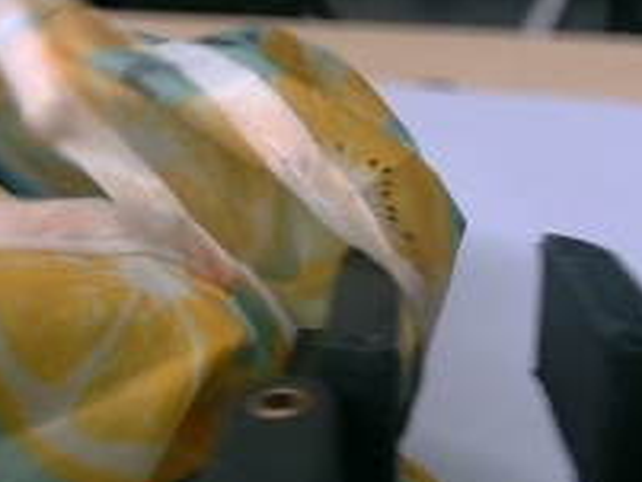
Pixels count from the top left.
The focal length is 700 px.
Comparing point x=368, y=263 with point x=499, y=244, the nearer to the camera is point x=368, y=263.
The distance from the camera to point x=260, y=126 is 11.7 centimeters.
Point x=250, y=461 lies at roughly 6.2 centimeters from the camera.
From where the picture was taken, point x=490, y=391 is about 25.7 centimeters away.
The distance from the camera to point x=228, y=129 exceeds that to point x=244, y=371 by 2.3 centimeters.
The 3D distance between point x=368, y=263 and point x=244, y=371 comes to 2.5 centimeters.
